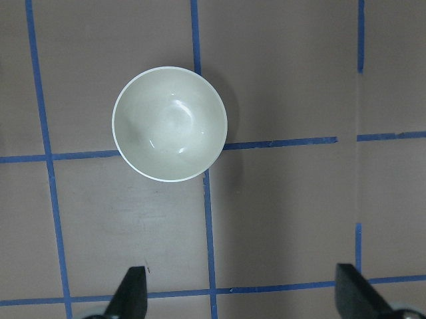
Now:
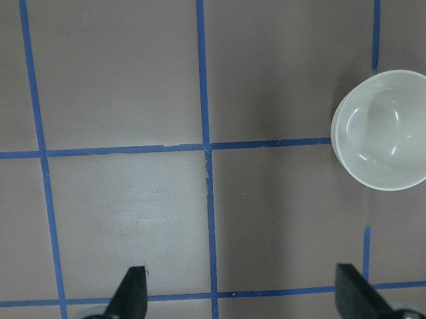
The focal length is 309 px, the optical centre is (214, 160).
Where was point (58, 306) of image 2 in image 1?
[63, 304]
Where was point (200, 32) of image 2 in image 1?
[195, 40]
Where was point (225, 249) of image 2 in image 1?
[223, 246]
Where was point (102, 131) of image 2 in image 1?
[104, 135]
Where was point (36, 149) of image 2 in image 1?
[43, 153]
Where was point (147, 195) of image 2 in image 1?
[147, 195]
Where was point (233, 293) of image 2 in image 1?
[231, 289]
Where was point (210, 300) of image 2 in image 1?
[208, 296]
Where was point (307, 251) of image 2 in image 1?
[302, 247]
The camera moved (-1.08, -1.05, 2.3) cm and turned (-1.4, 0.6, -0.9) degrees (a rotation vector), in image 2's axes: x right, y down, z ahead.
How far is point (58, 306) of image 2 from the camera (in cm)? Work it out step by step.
Match in image 1: (63, 304)
Lens distortion: small
Corrected for the turn = (63, 304) rotated by (1.4, -0.6, 0.9) degrees = (58, 293)
Shift in y = 293 - 306 = -13 px
Pixels from centre = 293 - 160 = 133 px
Depth = (focal length × move down - pixels from centre × move ahead) / shift = (309 × (-1.05) - 133 × 2.3) / (-13) = (-324.45 - 305.9) / (-13) = -630.35 / (-13) = 48.5 cm
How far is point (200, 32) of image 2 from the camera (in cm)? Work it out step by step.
Match in image 1: (195, 40)
Lens distortion: small
Corrected for the turn = (195, 40) rotated by (1.4, -0.6, 0.9) degrees = (194, 31)
Shift in x = 194 - 200 = -6 px, too small to triangulate
Depth by eye ≈ 42.6 cm
